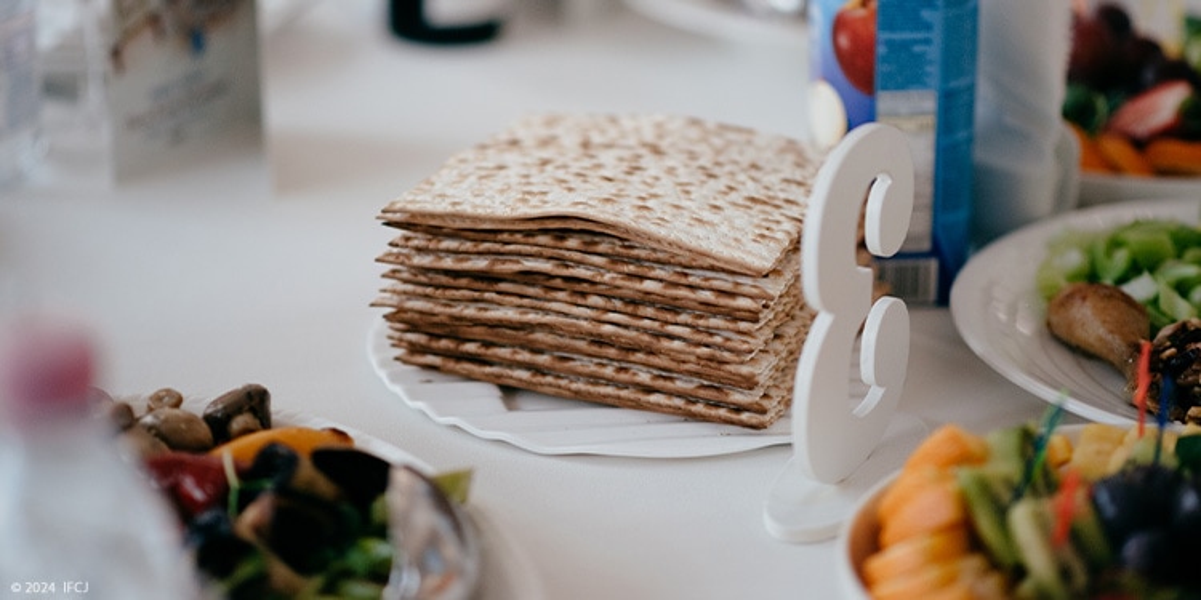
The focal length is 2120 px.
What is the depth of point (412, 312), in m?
0.92
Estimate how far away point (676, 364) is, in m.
0.87
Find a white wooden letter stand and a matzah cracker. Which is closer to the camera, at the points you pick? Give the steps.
White wooden letter stand: at (838, 332), depth ≈ 79.2 cm
Matzah cracker: at (609, 263), depth ≈ 87.4 cm
Compare the depths: 79.2 < 87.4
Answer: white wooden letter stand
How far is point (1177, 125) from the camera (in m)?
1.17
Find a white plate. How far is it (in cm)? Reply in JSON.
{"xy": [559, 415], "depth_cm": 88.7}
